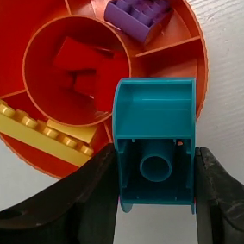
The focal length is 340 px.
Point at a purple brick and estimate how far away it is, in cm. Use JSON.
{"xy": [137, 13], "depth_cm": 22.2}
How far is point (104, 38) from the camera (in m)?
0.207
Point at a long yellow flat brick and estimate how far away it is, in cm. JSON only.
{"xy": [21, 125], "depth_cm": 20.1}
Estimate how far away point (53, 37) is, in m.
0.195
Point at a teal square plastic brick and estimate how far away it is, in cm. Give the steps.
Location: (154, 116)
Opposite edges: (154, 78), (154, 203)
Apparent span = 203 - 78 = 125 px
Actual span ~ 5.2 cm
Depth = focal length * actual span / apparent span = 340 * 5.2 / 125 = 14.1 cm
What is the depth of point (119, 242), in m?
0.332
